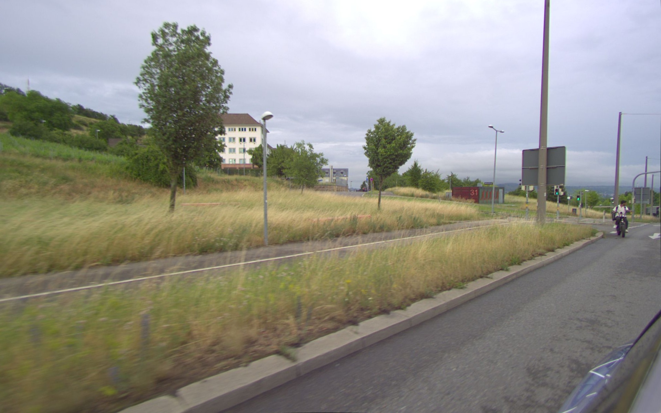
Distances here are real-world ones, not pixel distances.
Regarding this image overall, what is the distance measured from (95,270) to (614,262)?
1242 cm

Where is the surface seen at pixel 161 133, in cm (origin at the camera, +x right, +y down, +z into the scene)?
(-621, -250, 1291)

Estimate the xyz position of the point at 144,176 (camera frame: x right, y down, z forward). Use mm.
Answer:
(-18557, -2616, 34841)

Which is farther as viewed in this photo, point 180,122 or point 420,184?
point 420,184

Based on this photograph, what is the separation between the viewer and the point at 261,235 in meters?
11.4

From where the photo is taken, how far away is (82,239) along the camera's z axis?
26.4 ft

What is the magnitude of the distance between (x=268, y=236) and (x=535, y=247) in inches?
310

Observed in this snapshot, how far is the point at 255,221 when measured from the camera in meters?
11.9

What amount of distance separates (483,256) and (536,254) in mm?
2334

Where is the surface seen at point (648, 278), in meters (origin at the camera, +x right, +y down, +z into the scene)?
(6.48, 1.46, 6.86)

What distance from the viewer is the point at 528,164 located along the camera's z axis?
1756 centimetres

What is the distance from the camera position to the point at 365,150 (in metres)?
22.7

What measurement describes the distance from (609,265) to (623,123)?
40899 millimetres

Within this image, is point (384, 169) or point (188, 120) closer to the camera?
point (188, 120)

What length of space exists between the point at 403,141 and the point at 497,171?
57.5 feet

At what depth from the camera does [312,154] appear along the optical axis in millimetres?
38116

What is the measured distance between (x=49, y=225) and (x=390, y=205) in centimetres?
1970

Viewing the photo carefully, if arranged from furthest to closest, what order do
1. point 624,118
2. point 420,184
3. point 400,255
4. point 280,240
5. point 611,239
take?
point 420,184 → point 624,118 → point 611,239 → point 280,240 → point 400,255

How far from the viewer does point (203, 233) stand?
1009 centimetres

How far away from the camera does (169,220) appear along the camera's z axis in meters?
10.5

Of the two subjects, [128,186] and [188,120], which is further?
[128,186]

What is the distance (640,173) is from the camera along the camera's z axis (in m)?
40.2

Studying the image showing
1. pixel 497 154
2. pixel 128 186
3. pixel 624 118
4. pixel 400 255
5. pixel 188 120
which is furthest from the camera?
pixel 624 118
